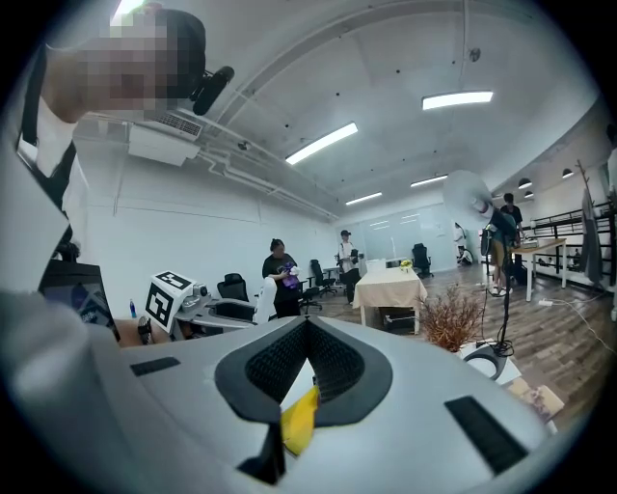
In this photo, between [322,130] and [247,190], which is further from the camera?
[247,190]

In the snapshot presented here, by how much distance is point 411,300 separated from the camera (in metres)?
1.480

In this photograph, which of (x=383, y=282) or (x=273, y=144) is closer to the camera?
(x=383, y=282)

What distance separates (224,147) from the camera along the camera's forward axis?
213.2 centimetres

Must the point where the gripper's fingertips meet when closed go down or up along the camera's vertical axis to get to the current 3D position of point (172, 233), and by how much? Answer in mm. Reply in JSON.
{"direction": "up", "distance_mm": 243}

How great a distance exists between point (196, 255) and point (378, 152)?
4746 millimetres

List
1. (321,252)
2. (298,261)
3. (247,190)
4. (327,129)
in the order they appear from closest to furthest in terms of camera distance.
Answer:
1. (327,129)
2. (247,190)
3. (298,261)
4. (321,252)

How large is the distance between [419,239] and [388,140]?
3407 mm

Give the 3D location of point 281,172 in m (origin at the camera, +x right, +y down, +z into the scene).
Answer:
(-0.701, -2.014, 3.675)

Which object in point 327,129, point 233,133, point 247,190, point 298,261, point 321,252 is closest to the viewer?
point 233,133

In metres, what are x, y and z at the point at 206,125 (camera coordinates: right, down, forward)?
(-1.487, -1.777, 1.520)

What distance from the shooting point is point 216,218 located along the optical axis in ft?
7.837

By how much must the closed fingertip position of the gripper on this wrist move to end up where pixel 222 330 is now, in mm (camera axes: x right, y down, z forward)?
(-122, 73, 77)

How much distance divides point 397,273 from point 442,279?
2662mm

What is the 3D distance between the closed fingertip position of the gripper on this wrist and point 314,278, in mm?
4464

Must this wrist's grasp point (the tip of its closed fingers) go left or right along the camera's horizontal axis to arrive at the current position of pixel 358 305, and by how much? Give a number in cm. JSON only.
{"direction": "right", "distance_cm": 67.6}

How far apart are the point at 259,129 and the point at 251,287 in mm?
3032

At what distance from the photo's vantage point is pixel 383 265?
252.0 cm

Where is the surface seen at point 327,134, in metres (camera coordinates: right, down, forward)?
(0.272, -1.570, 1.746)

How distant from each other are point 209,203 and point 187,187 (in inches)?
18.82

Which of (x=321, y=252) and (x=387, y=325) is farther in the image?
(x=321, y=252)

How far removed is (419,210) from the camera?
433.4cm

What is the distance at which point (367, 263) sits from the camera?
8.718 ft

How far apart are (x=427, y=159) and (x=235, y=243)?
583.5cm

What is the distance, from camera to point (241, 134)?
222.5 centimetres

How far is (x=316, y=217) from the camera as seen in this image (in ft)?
17.775

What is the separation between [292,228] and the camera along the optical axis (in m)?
4.153
